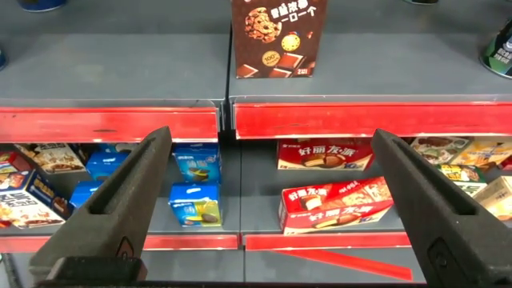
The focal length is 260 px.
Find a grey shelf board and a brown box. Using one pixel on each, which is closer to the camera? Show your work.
Grey shelf board: at (274, 267), depth ≈ 90.1 cm
Brown box: at (278, 25), depth ≈ 26.9 cm
Depths: 26.9 < 90.1
Closer to the camera: brown box
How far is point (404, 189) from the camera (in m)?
0.098
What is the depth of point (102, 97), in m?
0.291
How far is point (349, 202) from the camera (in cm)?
56.9
